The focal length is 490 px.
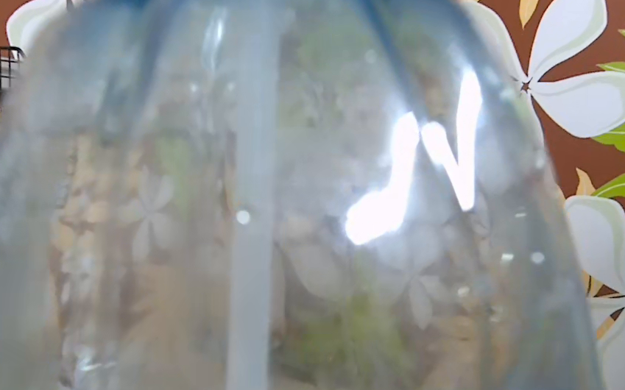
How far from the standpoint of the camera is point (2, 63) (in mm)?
547

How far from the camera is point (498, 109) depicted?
0.082m

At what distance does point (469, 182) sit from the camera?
0.213ft

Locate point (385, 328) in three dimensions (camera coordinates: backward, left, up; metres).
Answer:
(-0.056, -0.009, -0.015)

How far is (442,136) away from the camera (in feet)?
0.214

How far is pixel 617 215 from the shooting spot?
0.578 meters

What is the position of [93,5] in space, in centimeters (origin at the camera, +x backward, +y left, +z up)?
(-7.4, 3.0, 2.4)

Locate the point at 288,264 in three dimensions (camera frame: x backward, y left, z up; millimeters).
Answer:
(-56, 3, -8)

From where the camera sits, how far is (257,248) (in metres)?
0.057

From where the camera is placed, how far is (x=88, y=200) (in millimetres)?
62

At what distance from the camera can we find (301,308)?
2.18 inches

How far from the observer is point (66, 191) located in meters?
0.064
